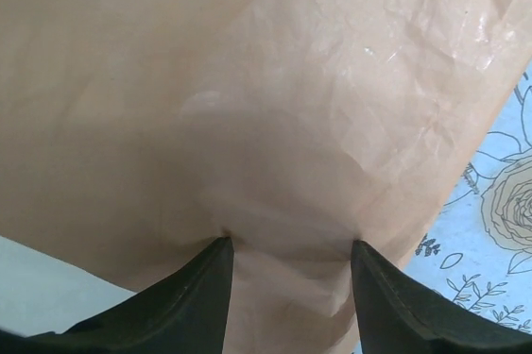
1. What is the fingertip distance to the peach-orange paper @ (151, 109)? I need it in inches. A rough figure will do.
Roughly 3 inches
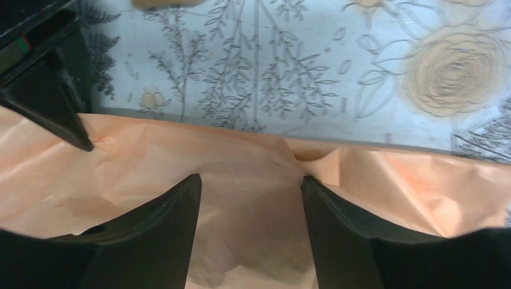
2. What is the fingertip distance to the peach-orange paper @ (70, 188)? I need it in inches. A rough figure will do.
Roughly 5 inches
